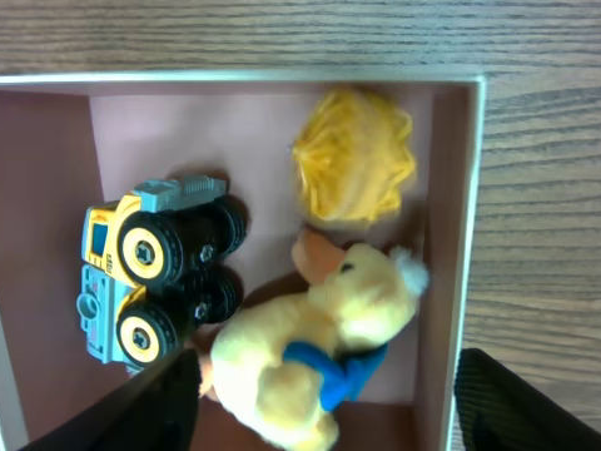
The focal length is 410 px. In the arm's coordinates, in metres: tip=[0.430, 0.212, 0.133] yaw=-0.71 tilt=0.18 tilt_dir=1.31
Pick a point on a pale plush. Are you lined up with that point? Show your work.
Pale plush: at (353, 311)
Going straight down, the gripper lands at: (341, 223)
Error right in the picture: about 0.008 m
Error up in the picture: about -0.029 m
Picture right, in the arm's axes = (cos(yaw), sin(yaw)) = (cos(-0.71), sin(-0.71)) = (0.758, -0.652)
Picture up, in the arm's axes = (-sin(yaw), cos(yaw)) = (0.652, 0.758)
Move = error right * picture right + error up * picture up = 0.008 * (0.758, -0.652) + (-0.029) * (0.652, 0.758) = (-0.013, -0.027) m
Target = tip + move = (0.430, 0.212) + (-0.013, -0.027) = (0.417, 0.185) m
Length of the move = sqrt((-0.013)^2 + (-0.027)^2) = 0.030 m
Lined up (within 0.02 m)? 0.030 >= 0.02, so no
